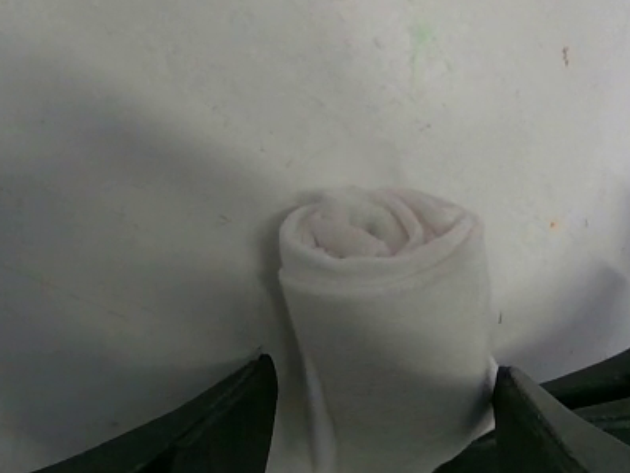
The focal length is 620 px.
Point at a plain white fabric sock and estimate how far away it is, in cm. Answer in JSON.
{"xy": [386, 286], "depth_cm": 13.1}
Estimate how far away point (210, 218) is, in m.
0.131
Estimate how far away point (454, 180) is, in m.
0.179
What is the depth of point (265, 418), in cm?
14.2
